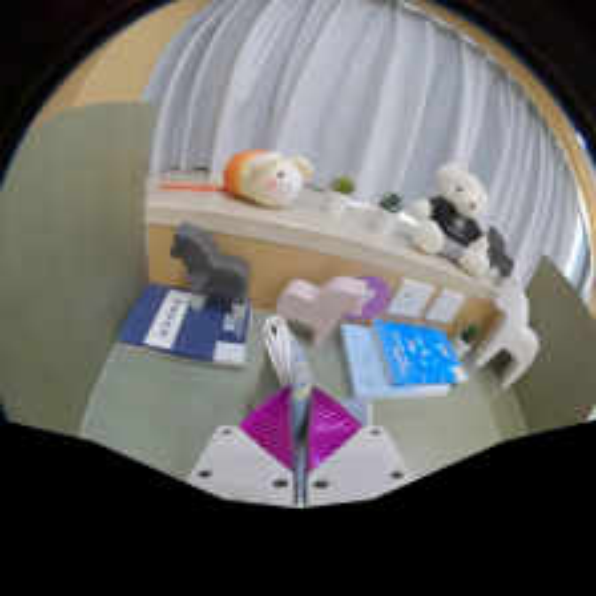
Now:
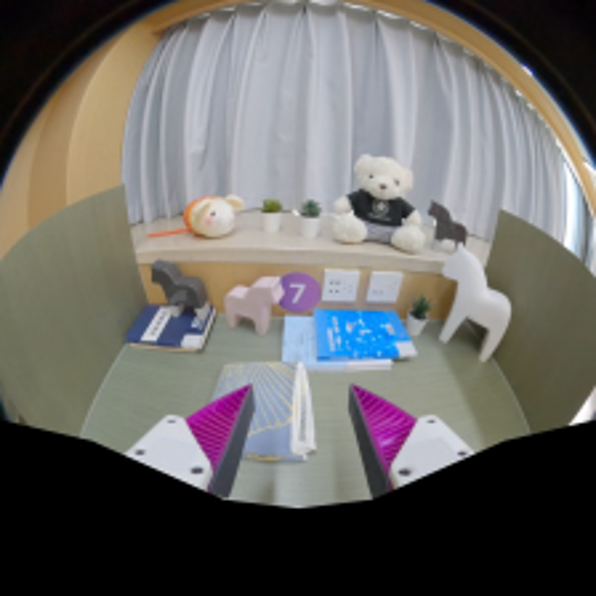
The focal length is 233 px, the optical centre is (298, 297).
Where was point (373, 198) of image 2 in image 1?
[456, 212]
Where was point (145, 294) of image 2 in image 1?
[147, 268]
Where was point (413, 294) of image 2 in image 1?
[464, 316]
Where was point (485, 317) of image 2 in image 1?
[518, 351]
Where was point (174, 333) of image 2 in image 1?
[198, 337]
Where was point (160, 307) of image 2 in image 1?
[171, 292]
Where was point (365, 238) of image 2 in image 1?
[439, 251]
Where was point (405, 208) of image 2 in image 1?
[476, 231]
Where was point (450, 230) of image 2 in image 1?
[501, 260]
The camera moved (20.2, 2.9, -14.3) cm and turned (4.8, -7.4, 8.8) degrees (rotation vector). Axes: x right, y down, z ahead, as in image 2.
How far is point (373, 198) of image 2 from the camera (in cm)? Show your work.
Same point in image 1: (456, 212)
Lens distortion: too large to triangulate
Depth by eye ≈ 55.1 cm
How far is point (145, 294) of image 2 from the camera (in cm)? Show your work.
Same point in image 1: (147, 268)
Lens distortion: too large to triangulate
Depth by eye ≈ 59.8 cm
